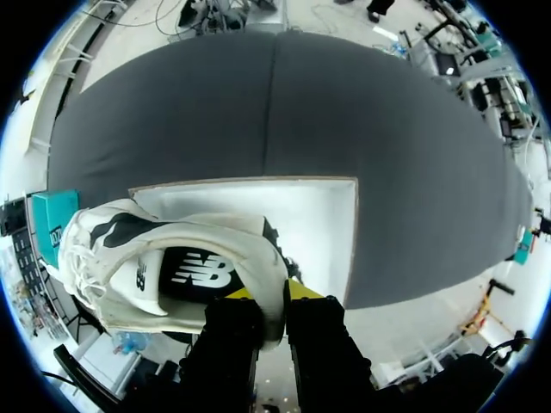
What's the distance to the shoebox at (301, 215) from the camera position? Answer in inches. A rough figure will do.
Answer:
14 inches.
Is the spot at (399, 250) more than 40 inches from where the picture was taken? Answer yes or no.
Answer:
No.
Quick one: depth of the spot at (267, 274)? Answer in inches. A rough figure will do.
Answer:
4 inches.
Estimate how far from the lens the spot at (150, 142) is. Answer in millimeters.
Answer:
323 millimeters.
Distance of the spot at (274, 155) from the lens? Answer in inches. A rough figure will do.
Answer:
13 inches.
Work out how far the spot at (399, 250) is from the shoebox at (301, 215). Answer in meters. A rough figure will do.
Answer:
0.27 meters.
